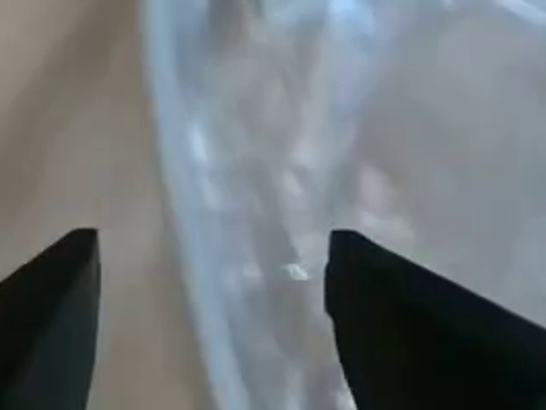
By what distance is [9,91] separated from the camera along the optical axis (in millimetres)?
122

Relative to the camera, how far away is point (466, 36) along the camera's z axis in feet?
0.51

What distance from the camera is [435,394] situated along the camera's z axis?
0.08 metres

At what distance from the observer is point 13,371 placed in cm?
6.1

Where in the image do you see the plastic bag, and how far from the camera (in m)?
(472, 141), 0.150 m

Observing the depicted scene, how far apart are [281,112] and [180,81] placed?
2.2cm

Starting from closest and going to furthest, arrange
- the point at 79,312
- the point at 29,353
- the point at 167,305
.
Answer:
the point at 29,353 < the point at 79,312 < the point at 167,305

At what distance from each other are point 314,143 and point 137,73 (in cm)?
3.9

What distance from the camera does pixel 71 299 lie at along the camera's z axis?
0.08 meters

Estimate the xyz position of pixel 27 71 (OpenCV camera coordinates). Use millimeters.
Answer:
(-48, -26, 124)

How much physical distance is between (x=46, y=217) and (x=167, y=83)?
0.04m

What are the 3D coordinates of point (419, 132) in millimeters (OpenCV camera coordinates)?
(30, -16, 147)

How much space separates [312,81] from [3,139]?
0.06 m

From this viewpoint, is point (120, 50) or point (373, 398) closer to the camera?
point (373, 398)

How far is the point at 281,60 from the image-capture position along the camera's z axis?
141mm

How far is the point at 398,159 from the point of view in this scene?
0.14m

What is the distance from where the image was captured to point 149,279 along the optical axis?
0.12 m

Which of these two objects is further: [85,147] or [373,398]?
[85,147]
